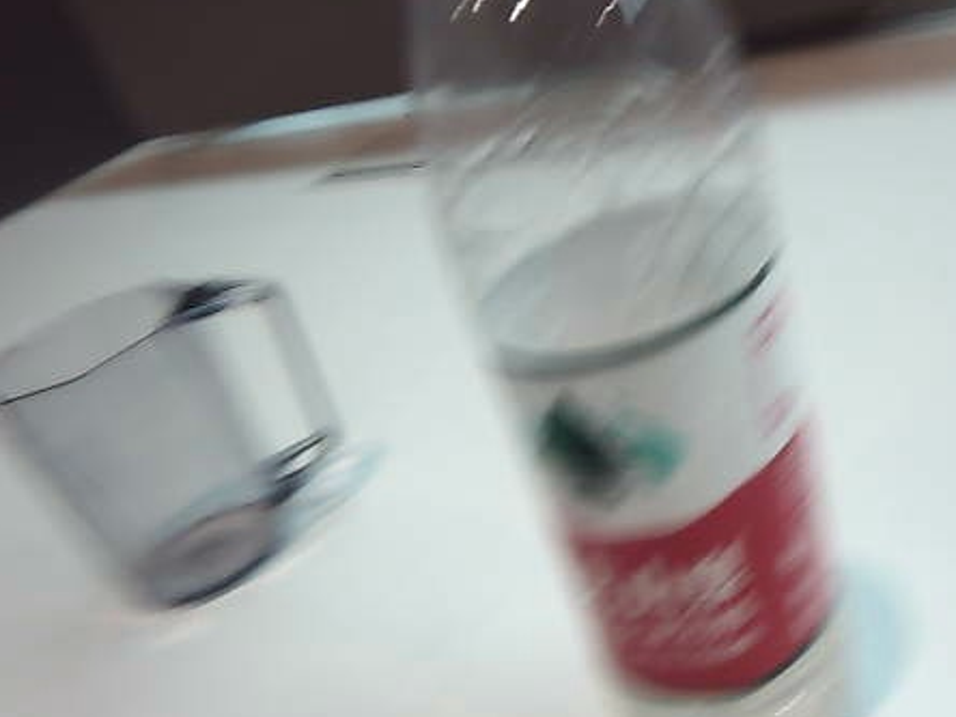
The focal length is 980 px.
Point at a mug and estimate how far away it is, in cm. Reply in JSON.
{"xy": [171, 440], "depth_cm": 34.6}
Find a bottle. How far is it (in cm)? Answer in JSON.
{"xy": [655, 431], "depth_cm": 18.0}
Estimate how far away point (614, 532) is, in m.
0.197
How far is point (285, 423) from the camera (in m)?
0.487
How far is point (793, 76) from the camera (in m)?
0.667
